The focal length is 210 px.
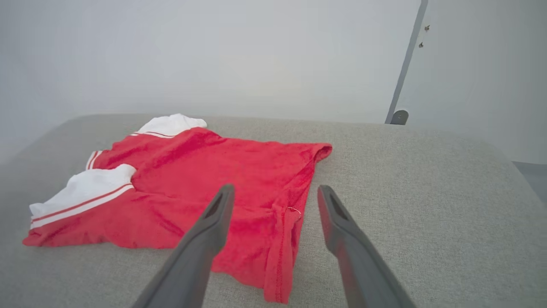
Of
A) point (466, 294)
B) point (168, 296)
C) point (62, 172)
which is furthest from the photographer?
point (62, 172)

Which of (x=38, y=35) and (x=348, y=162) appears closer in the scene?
(x=348, y=162)

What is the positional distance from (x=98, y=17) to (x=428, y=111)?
1.021m

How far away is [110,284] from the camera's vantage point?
24.3cm

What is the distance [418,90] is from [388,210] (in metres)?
0.518

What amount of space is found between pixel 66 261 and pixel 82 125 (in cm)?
41.6

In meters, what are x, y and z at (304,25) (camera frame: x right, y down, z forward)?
(0.078, -0.308, 0.504)

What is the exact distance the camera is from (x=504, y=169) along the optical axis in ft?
1.068

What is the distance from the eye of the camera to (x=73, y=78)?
73.7 centimetres

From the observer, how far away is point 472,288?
0.206 metres

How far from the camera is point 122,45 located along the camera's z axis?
0.622 m

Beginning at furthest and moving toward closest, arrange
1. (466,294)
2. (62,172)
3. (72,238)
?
(62,172), (72,238), (466,294)

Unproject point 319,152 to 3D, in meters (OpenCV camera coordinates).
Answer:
(0.074, -0.001, 0.332)

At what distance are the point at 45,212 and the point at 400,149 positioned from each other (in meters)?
0.553

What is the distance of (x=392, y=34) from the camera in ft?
1.580

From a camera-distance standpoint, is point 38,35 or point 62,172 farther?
point 38,35

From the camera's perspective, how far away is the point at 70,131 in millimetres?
526

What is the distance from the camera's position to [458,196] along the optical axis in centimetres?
28.6

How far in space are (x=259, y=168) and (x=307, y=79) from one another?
1.186ft

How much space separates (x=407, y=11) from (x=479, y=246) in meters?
0.473

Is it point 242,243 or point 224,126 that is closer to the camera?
point 242,243

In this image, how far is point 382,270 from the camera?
0.064m

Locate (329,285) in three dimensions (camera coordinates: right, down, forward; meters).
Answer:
(0.060, 0.138, 0.220)
